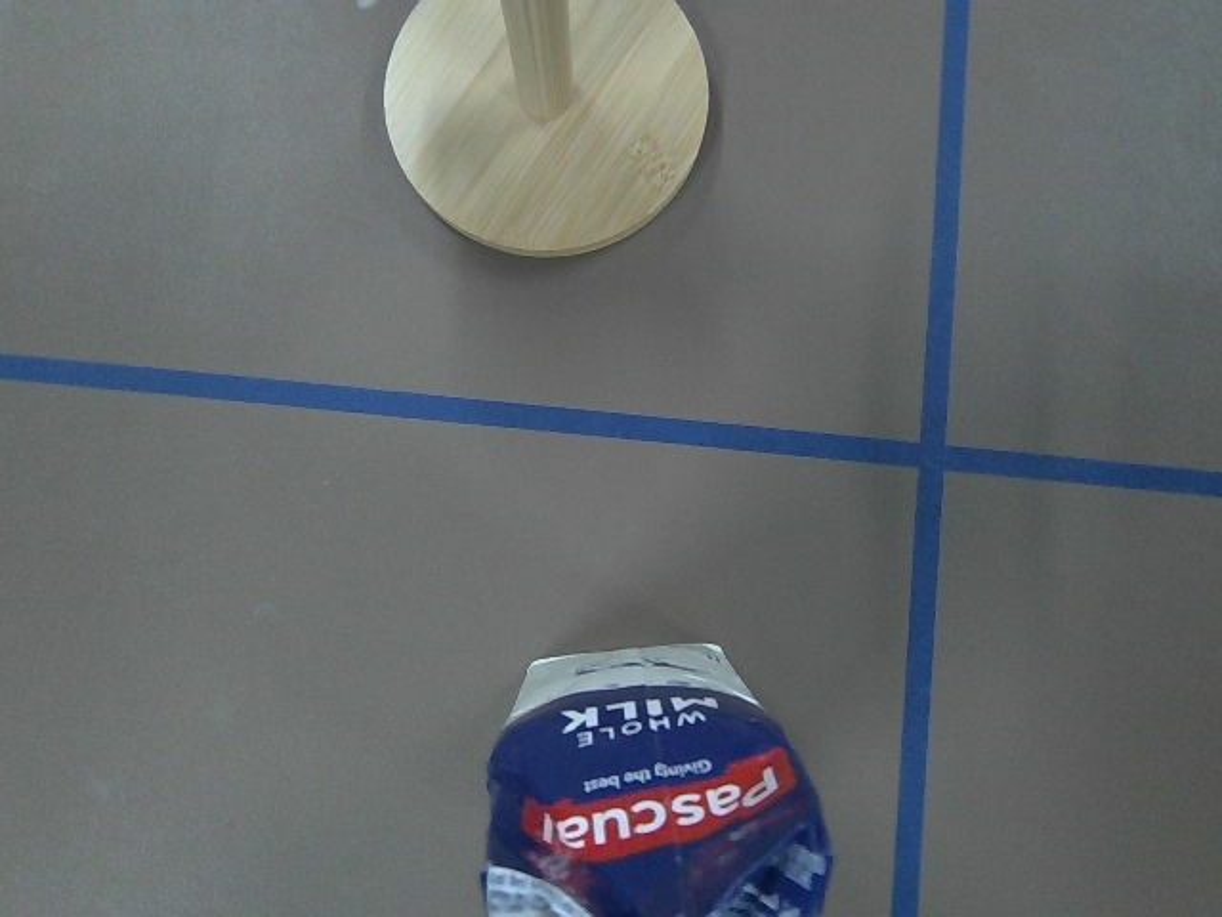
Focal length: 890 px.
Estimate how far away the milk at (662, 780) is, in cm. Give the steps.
True size: about 6.7 cm
Edges: (487, 780), (810, 780)
Size in the image = 810 - 487 = 323 px
Depth = focal length * true size / size in the image = 890 * 6.7 / 323 = 18.5 cm
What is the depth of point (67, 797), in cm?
33.0
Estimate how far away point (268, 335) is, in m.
0.347
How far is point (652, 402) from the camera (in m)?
0.346
